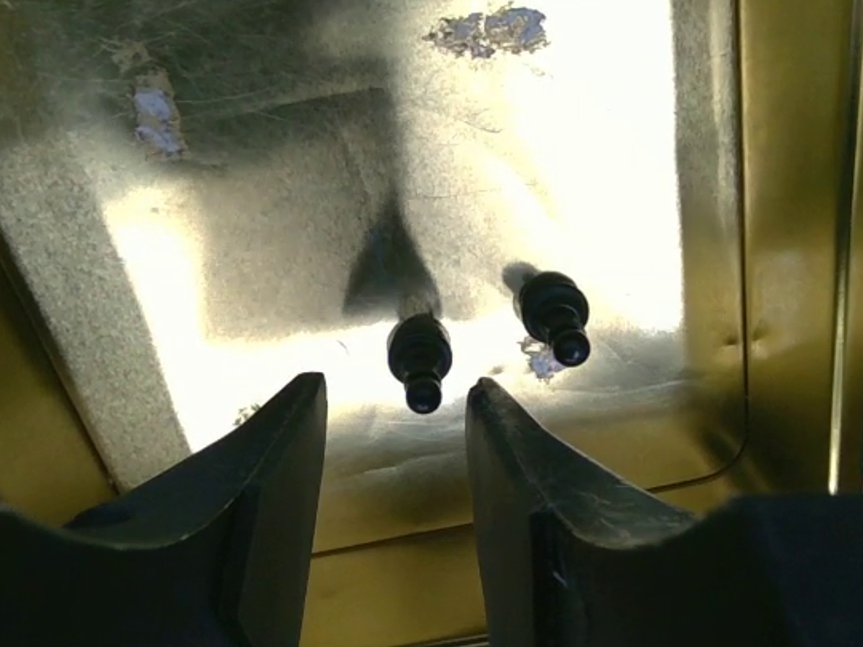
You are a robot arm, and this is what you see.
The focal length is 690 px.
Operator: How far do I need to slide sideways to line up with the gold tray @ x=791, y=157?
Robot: right 3.1 in
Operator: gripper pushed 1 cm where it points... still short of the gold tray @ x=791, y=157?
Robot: yes
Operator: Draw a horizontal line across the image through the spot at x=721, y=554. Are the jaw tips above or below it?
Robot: above
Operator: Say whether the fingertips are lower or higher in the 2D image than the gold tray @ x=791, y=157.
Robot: lower
